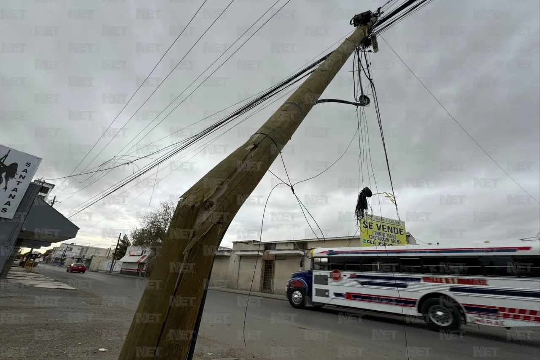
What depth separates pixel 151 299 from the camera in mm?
1215

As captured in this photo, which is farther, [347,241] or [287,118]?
[347,241]

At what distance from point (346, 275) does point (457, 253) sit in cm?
397

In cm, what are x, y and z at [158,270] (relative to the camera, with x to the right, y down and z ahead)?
(-52, 42, 124)

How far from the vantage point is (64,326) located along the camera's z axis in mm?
5207

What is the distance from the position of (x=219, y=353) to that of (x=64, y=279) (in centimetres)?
2129

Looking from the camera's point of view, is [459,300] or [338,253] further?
[338,253]

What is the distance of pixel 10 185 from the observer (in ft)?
31.1

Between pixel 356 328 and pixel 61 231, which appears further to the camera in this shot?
pixel 61 231

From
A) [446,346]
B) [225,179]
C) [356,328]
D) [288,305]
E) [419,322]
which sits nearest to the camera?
[225,179]

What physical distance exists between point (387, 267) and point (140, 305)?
10.3 meters

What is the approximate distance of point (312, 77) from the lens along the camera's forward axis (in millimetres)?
2473

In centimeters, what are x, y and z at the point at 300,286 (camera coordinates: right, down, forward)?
(141, 491, 1234)

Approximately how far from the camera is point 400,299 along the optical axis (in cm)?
928

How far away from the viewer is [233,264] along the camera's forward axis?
26.2m

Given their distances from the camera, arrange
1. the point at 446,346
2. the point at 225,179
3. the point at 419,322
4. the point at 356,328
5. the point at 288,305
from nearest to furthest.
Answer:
the point at 225,179 < the point at 446,346 < the point at 356,328 < the point at 419,322 < the point at 288,305

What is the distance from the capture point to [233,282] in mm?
25688

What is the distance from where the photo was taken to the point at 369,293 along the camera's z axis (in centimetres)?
1001

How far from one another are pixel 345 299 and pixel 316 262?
2.00m

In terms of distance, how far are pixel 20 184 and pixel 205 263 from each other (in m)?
12.1

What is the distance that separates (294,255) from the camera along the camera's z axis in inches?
861

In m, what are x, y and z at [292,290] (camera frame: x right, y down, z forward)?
(1.08, 5.20, 12.62)

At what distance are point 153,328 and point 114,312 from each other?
7.79 meters
